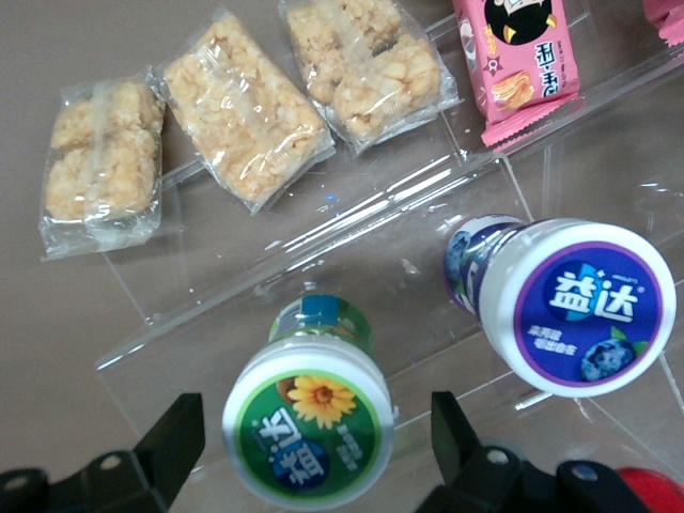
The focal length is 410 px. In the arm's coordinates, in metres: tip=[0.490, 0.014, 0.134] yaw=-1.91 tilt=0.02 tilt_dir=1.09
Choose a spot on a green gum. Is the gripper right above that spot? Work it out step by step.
Green gum: pixel (309, 421)
Going straight down, the gripper lands at: (320, 398)
Gap right in the picture: about 0.000 m
Gap up in the picture: about 0.007 m, ignoring height (the point only appears below the landing spot because of the viewpoint)
Picture right, in the arm's axes = (cos(yaw), sin(yaw)) = (cos(-1.91), sin(-1.91)) = (-0.333, -0.943)
Picture up, in the arm's axes = (-sin(yaw), cos(yaw)) = (0.943, -0.333)
Move = gap right * picture right + gap up * picture up = 0.000 * (-0.333, -0.943) + 0.007 * (0.943, -0.333) = (0.007, -0.002) m
Target = tip + move = (0.490, 0.014) + (0.007, -0.002) = (0.497, 0.012) m
Distance to move = sqrt(0.007^2 + (-0.002)^2) = 0.007 m
Lined up (within 0.02 m)? 0.007 < 0.02, so yes
